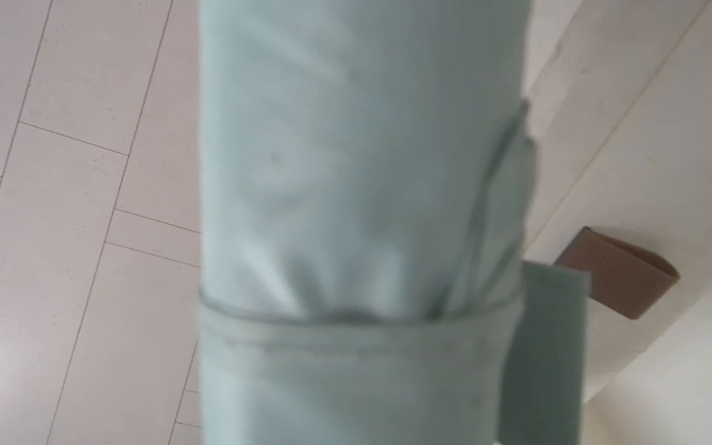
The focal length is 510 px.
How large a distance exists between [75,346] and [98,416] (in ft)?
0.273

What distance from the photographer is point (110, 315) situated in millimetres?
596

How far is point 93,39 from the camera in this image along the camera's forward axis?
560 millimetres

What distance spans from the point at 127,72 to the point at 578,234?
21.68 inches

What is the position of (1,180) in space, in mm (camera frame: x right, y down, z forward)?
(-396, -44, 555)

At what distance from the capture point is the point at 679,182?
15.9cm

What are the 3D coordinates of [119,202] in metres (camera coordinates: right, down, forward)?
(-0.276, -0.022, 0.585)

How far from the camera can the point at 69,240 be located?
577 mm

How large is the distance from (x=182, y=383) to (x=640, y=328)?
557 millimetres

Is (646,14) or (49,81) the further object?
(49,81)

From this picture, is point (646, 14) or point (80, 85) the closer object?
point (646, 14)

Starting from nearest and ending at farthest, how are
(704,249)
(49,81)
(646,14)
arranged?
(646,14) → (704,249) → (49,81)

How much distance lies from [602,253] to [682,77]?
0.056 metres

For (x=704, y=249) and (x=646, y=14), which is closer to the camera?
(x=646, y=14)

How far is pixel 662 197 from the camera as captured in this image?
0.162 meters

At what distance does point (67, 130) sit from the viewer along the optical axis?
0.565 meters

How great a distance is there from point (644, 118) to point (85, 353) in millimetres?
623

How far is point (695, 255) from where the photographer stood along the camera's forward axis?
0.571ft

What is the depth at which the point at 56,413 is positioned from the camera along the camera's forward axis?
1.945 ft

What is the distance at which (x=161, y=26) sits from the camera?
57.4 cm

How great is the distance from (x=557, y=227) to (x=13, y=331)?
2.039 feet

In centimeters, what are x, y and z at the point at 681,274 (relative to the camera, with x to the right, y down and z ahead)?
(11.2, 1.6, 17.8)

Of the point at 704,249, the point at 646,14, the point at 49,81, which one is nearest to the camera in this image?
the point at 646,14
